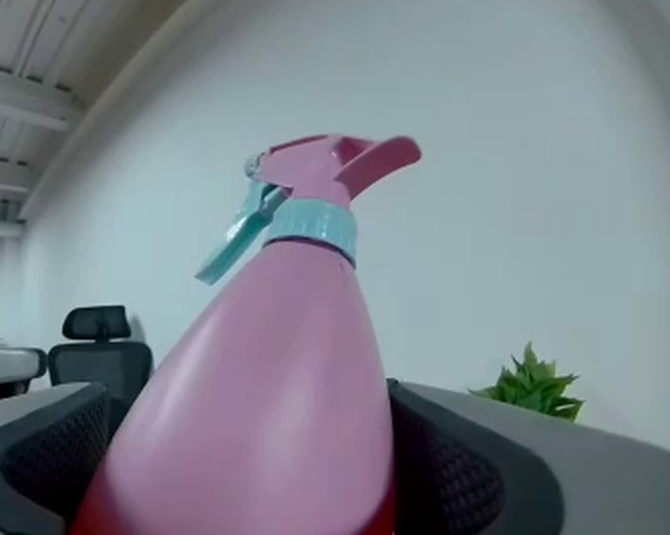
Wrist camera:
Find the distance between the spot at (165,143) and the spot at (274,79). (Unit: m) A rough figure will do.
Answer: 0.90 m
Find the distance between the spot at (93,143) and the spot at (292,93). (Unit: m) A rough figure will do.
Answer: 2.37 m
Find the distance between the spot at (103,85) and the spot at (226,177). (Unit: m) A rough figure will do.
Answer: 2.19 m
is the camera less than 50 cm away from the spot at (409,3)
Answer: no
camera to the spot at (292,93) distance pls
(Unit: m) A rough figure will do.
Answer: 1.30 m
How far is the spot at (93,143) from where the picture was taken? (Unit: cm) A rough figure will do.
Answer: 220 cm
